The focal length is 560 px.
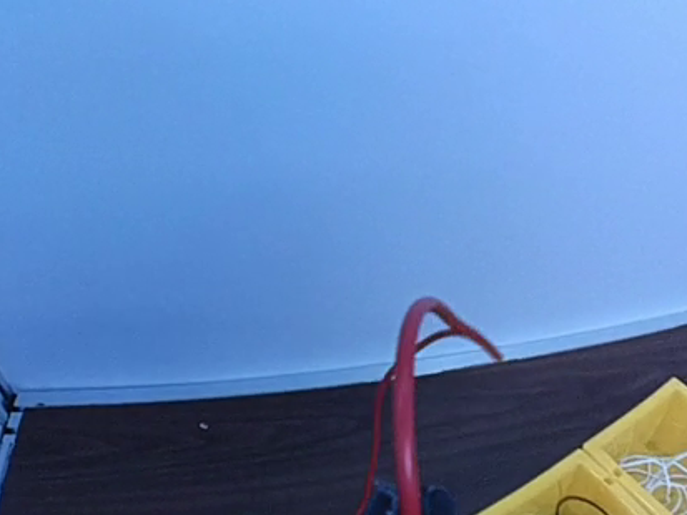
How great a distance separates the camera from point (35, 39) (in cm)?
35.0

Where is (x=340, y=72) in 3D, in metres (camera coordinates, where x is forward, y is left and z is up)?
(0.395, 0.004, 0.135)

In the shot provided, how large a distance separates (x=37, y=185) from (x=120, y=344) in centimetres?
18.1

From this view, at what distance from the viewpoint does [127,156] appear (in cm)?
41.4

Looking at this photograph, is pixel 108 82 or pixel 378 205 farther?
pixel 378 205

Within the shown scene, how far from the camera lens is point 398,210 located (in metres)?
0.47

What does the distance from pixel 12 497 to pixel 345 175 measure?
16.63 inches

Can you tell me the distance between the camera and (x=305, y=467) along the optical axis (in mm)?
460

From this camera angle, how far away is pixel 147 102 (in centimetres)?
39.1

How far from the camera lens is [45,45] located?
1.163 ft

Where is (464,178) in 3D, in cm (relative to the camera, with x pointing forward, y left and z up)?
(45.7, -10.1, 6.6)

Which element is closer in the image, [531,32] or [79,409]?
[531,32]

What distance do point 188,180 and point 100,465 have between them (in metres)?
0.27

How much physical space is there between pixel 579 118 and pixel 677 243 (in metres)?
0.21

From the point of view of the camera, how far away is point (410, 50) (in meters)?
0.39

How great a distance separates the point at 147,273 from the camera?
47.9 cm

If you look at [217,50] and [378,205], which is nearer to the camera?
[217,50]
